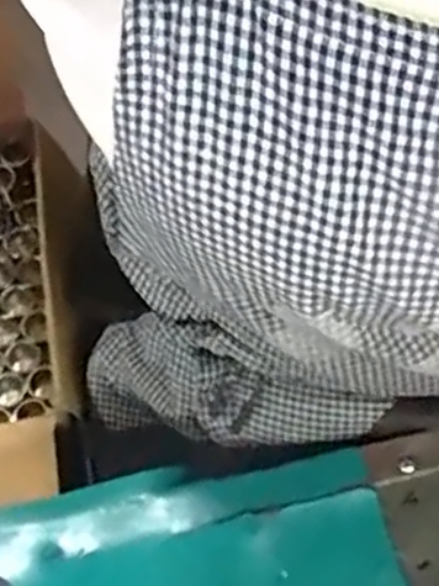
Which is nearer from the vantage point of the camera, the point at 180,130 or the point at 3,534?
the point at 180,130

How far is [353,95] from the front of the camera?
0.215m

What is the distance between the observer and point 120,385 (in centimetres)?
51.3

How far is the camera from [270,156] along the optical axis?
0.229 meters

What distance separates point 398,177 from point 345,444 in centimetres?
22.9

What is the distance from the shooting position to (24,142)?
0.627m

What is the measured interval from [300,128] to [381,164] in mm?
25

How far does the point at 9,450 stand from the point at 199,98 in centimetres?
35.3

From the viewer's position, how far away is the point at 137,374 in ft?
1.645

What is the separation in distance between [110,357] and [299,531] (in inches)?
6.92

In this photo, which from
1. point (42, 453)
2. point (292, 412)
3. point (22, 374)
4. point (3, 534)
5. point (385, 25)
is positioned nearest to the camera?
point (385, 25)

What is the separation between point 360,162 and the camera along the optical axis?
0.742 ft

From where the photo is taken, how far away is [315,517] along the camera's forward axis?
16.02 inches

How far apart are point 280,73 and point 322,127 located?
0.73 inches

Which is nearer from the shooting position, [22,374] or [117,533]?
[117,533]

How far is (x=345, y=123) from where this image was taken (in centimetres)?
22.0

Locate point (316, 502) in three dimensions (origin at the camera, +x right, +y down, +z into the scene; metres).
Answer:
(0.048, 0.103, 0.410)

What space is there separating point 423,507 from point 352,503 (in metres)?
0.035

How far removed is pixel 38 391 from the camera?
0.579m

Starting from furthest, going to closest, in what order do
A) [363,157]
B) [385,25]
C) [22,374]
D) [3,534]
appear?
[22,374] > [3,534] > [363,157] > [385,25]

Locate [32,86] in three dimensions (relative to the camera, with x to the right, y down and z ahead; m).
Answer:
(-0.137, -0.151, 0.605)

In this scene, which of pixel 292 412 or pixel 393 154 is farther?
pixel 292 412

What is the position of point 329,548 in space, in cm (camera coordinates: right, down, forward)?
(5.3, 12.4, 40.2)
